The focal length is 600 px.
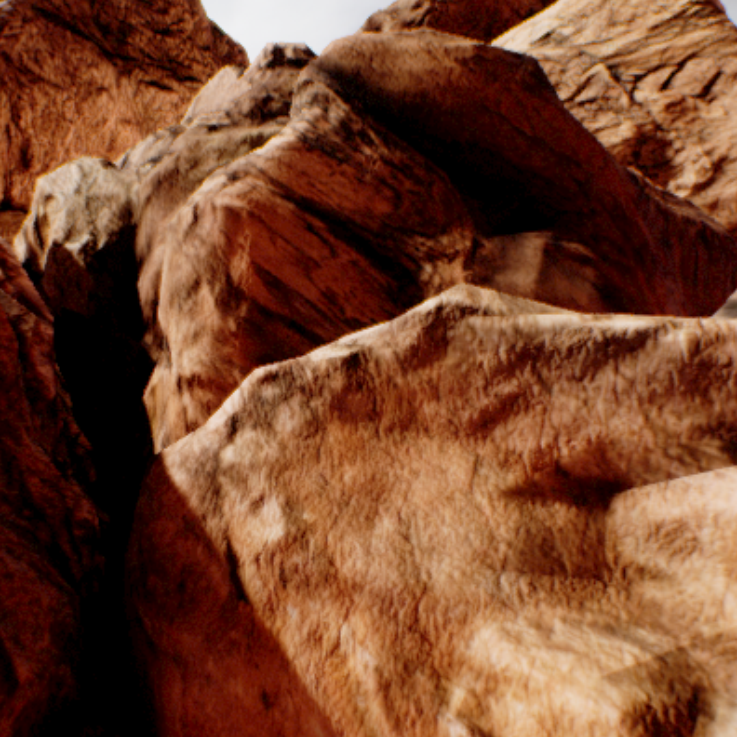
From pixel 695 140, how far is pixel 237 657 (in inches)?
1498

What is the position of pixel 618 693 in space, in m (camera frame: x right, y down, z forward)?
(1.64, 2.14, 3.87)

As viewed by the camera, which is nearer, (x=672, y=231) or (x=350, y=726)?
(x=350, y=726)

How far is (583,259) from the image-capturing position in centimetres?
1035

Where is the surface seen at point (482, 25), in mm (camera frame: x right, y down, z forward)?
(9627, -30026, 60042)

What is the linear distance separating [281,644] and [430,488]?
1810 mm

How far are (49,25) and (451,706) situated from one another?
35961mm

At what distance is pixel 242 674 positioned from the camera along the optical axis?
15.0 ft

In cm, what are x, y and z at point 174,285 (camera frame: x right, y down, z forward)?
(-293, -121, 887)

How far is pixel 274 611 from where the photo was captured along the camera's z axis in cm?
470

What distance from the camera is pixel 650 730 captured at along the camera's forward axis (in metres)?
3.73

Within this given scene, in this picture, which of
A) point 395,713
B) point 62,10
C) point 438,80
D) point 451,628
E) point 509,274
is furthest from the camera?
point 62,10

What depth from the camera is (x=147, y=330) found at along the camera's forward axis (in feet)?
39.0

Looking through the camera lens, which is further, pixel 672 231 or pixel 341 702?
pixel 672 231

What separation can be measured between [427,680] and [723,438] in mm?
2663

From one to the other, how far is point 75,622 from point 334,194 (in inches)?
297

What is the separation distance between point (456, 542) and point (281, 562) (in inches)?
57.1

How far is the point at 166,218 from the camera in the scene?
1189cm

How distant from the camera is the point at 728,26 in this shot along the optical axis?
39.2 meters

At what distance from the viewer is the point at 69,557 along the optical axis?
599 centimetres

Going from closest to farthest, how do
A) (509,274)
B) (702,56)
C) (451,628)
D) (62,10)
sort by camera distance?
(451,628)
(509,274)
(62,10)
(702,56)

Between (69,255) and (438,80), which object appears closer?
(438,80)

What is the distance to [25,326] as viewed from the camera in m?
7.55
